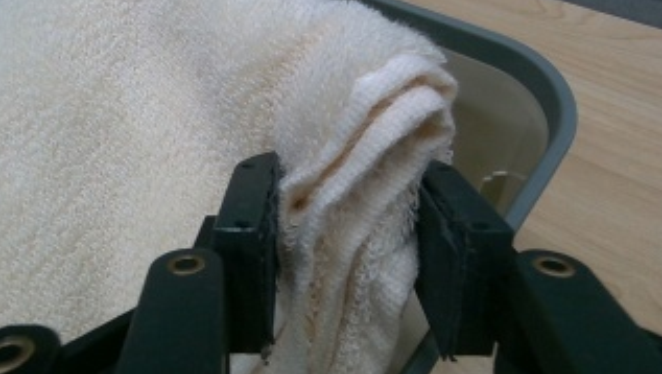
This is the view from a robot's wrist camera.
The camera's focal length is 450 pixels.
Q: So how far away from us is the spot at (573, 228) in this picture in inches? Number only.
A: 8.3
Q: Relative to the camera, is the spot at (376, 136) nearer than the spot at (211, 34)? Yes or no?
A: Yes.
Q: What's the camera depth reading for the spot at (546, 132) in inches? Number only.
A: 5.7
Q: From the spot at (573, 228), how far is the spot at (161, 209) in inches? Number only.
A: 7.1
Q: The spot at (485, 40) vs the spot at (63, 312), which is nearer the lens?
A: spot at (63, 312)
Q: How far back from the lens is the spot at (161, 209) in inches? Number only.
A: 4.6
